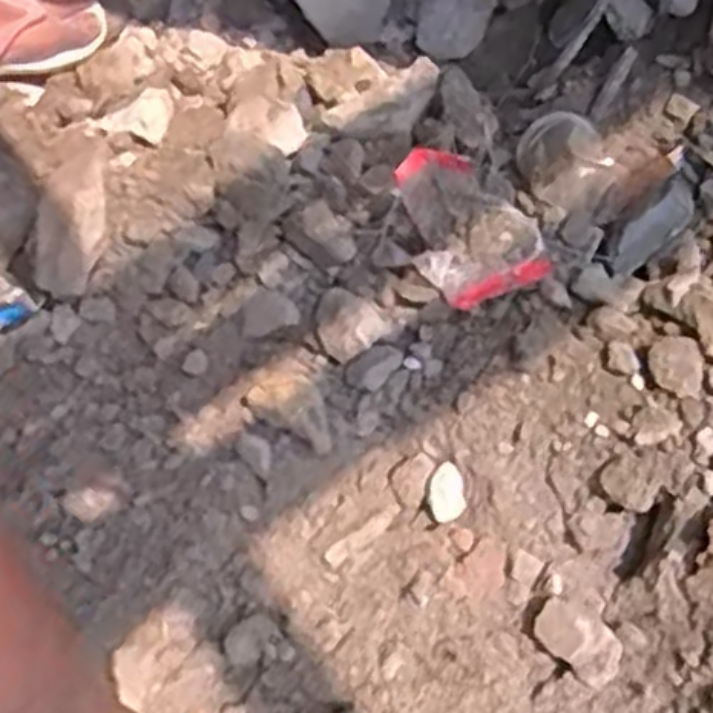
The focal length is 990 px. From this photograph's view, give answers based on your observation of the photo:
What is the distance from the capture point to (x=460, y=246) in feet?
2.518

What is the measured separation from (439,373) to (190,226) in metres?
0.245

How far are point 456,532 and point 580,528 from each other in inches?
3.56

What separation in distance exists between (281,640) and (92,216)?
1.204 ft

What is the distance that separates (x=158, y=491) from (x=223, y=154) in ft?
0.889

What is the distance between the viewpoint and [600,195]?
787 millimetres

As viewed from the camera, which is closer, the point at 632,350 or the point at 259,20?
the point at 632,350

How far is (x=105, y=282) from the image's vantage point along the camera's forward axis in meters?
0.874

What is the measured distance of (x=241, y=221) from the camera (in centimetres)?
81.6

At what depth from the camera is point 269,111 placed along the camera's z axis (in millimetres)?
850

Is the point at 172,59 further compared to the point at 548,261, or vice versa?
the point at 172,59

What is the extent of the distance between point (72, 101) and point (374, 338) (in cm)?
40.2

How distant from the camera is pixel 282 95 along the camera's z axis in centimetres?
86.5

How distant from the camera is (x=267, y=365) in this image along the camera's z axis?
83.7 cm

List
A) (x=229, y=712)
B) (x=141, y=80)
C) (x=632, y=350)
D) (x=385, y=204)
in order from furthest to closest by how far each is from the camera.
1. (x=141, y=80)
2. (x=385, y=204)
3. (x=632, y=350)
4. (x=229, y=712)

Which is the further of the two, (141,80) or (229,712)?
(141,80)

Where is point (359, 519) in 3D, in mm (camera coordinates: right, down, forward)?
(4, 118, 759)

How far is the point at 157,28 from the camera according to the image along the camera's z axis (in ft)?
3.294

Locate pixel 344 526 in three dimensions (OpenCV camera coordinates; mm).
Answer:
(-7, 122, 753)

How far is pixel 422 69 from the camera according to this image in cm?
86.7

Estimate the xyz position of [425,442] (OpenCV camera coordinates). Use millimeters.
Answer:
(53, 64, 768)

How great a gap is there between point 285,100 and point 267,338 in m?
0.210

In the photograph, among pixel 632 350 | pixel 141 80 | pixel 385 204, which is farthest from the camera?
pixel 141 80
